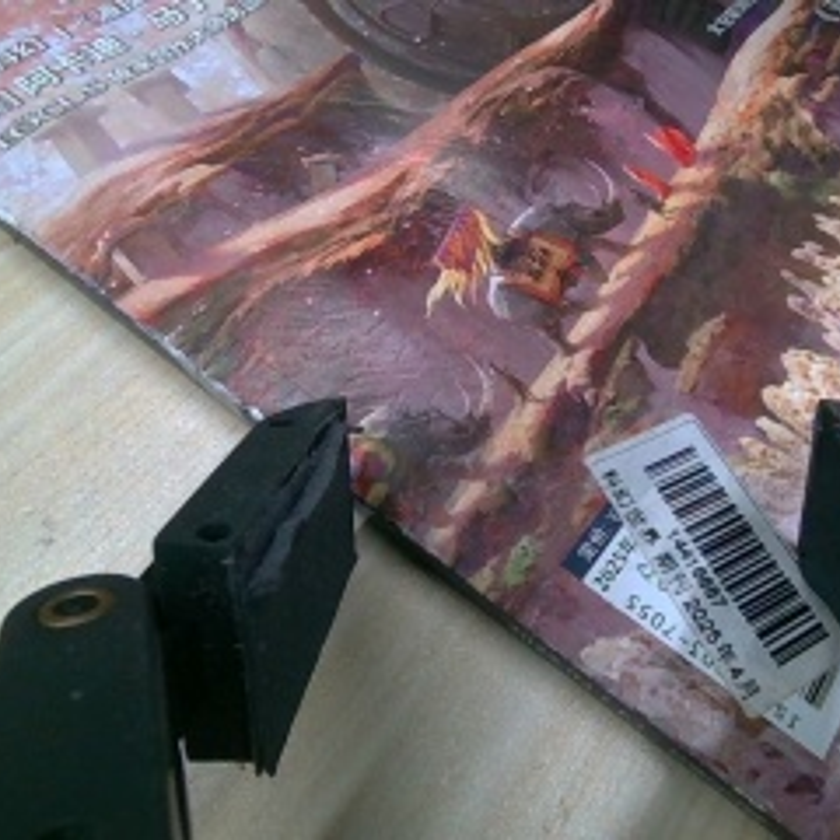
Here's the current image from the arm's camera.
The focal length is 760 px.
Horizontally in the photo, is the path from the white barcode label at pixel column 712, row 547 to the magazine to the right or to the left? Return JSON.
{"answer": "left"}
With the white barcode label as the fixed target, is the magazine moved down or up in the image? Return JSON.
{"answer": "down"}
